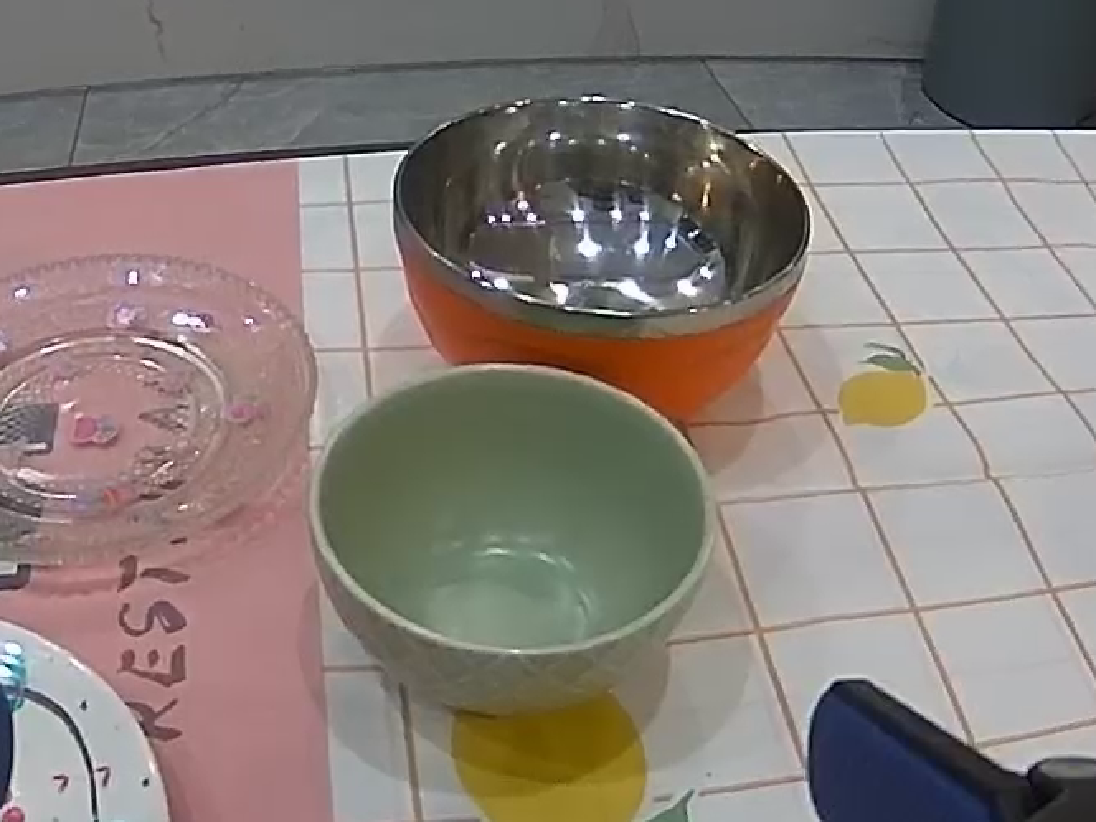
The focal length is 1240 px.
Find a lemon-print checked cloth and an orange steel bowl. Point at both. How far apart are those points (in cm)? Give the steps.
Lemon-print checked cloth: at (1090, 453), depth ≈ 39.0 cm
Orange steel bowl: at (631, 245), depth ≈ 40.2 cm
Offset in the image plane ≈ 18.1 cm
Depth offset = 40.2 − 39.0 = 1.2 cm
Straight-line distance = √(offset in the image plane² + depth offset²) = √(18.1² + 1.2²) = 18.1 cm
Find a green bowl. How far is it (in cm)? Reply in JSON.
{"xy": [512, 529], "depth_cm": 34.1}
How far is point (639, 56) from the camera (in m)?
1.56
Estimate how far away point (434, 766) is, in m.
0.30
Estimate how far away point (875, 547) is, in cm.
35.7
